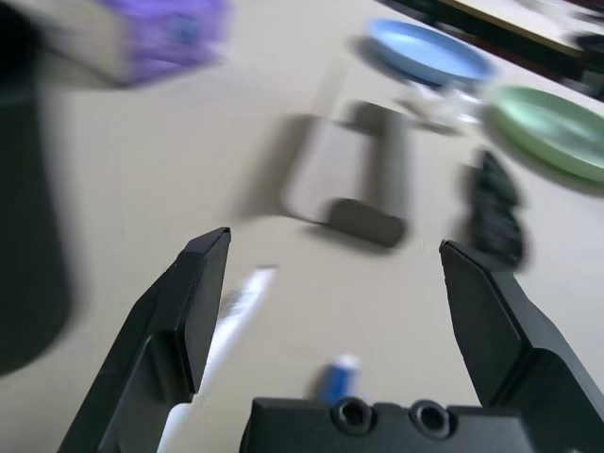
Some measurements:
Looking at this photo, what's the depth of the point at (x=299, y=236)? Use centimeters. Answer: 24.6 cm.
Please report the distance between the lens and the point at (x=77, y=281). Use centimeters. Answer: 18.8 cm.
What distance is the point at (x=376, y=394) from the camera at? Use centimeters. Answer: 18.6 cm.
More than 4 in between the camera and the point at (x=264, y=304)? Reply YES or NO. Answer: YES.
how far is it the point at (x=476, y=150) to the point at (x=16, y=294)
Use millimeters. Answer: 401 mm.
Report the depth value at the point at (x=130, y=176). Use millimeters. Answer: 247 mm.
